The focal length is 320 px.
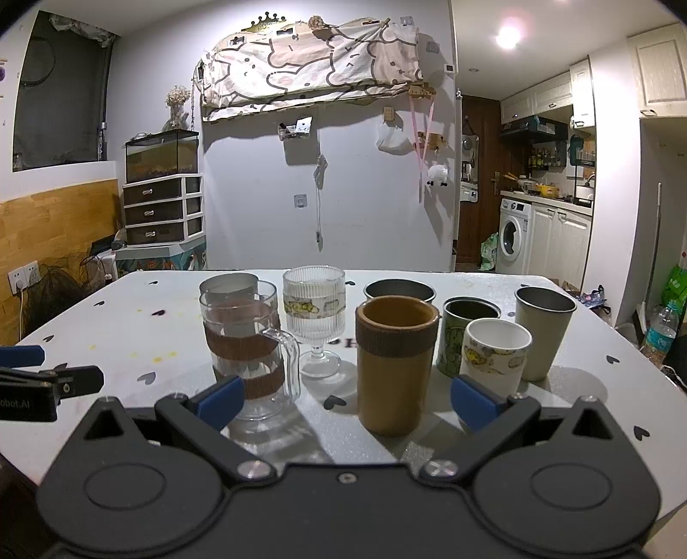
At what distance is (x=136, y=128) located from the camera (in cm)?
114.0

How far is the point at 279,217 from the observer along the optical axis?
1307 millimetres

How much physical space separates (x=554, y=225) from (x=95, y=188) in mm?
2874

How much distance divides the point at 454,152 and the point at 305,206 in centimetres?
65.6

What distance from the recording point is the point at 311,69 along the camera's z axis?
1038 mm

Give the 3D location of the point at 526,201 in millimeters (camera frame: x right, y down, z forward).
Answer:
(1566, -879, 2456)

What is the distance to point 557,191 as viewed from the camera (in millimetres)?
2373

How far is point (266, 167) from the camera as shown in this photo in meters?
1.230

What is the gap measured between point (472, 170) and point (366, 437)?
3298 millimetres

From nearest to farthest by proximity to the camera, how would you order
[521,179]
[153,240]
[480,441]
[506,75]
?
[480,441]
[153,240]
[506,75]
[521,179]

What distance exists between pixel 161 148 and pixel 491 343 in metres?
1.348

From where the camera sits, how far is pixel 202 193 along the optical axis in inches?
49.71

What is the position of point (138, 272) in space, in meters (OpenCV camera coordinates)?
(-0.621, -0.080, 0.786)

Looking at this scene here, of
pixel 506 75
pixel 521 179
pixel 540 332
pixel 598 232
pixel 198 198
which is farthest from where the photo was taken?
pixel 521 179

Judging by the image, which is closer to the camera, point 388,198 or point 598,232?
point 388,198

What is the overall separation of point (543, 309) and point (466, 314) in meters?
0.104

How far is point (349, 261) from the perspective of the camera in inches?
53.56

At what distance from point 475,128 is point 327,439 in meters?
3.426

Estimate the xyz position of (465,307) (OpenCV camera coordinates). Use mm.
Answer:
(142, 9, 382)

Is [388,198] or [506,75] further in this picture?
[506,75]

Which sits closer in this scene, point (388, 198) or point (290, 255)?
point (388, 198)

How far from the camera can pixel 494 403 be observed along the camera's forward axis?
0.303ft

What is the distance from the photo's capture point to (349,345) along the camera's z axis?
445mm
